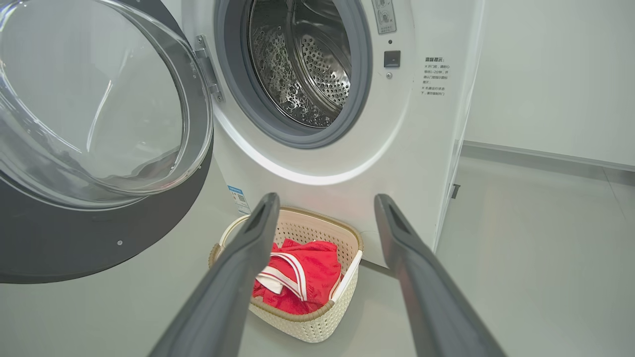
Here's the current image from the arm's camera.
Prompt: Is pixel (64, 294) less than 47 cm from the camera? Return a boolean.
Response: False

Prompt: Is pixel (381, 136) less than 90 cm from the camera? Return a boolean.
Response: True

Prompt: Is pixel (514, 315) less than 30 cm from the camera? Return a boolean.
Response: False

